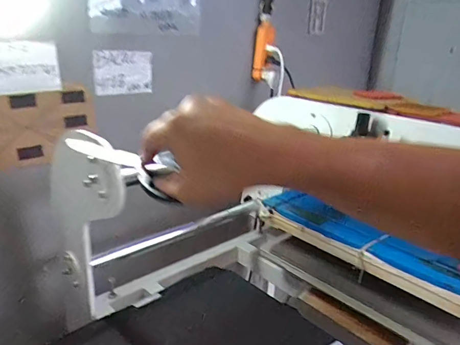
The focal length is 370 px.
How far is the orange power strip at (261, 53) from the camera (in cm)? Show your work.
Edge pixels: (267, 21), (259, 81)
True size ≈ 19.2 cm
Apparent size = √((267 − 259)² + (81 − 21)²) = 61 px
Depth = focal length × true size ÷ apparent size = 370 × 19.2 ÷ 61 = 116.5 cm
